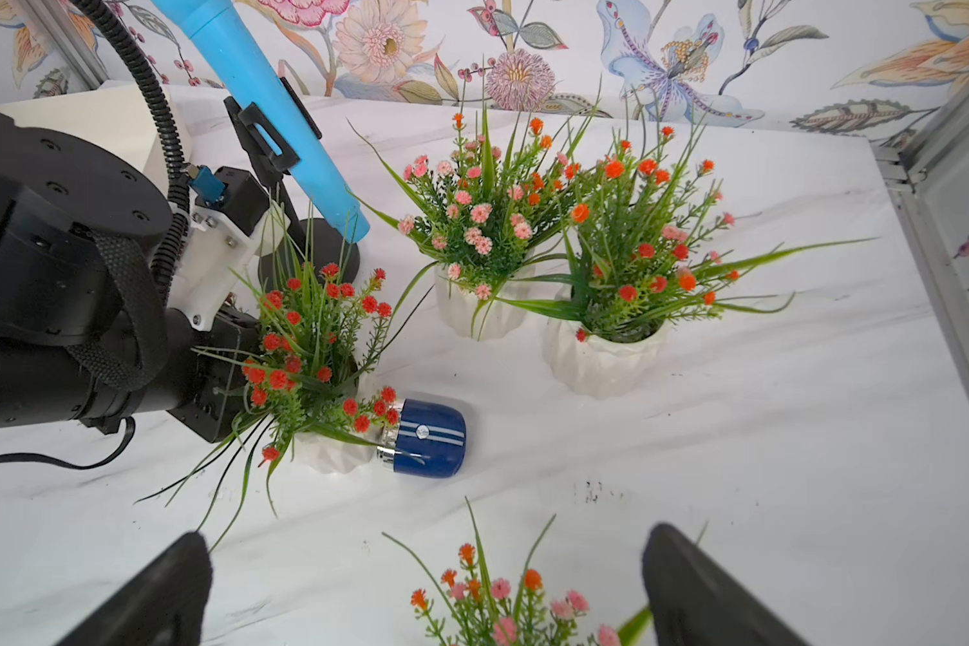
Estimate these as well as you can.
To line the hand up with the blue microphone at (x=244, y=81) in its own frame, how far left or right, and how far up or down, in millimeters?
Left 120 millimeters; up 91 millimeters
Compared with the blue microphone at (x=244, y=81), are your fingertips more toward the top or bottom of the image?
Bottom
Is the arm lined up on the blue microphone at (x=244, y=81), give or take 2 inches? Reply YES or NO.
NO
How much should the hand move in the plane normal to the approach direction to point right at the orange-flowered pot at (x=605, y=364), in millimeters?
Right 142 millimeters; down 92 millimeters
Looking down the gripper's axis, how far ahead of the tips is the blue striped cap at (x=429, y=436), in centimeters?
20.7 centimeters
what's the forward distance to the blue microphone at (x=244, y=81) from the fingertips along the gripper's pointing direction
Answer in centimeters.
26.0 centimeters
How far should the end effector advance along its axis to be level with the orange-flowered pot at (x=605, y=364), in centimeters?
22.5 centimeters
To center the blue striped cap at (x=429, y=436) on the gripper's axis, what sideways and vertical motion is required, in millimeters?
Right 5 millimeters; down 144 millimeters
